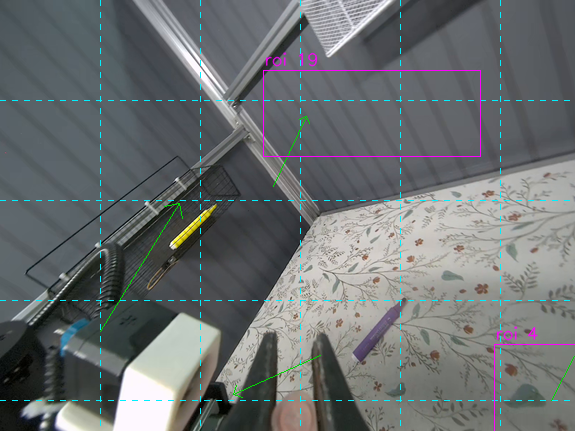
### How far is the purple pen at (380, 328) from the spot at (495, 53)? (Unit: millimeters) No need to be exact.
450 mm

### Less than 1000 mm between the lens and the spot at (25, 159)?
yes

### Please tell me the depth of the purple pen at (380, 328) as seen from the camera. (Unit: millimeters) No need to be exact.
379 mm, roughly.

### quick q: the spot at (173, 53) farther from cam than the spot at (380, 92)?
yes

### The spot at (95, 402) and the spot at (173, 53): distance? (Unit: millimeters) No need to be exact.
824 mm or so.

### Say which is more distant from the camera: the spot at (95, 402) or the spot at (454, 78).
The spot at (454, 78) is deeper.

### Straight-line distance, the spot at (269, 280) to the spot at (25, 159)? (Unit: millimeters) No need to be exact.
I get 613 mm.

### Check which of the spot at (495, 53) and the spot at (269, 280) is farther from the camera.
The spot at (269, 280) is the farther one.

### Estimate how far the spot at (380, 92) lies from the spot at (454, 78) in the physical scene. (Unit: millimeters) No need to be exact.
About 135 mm.

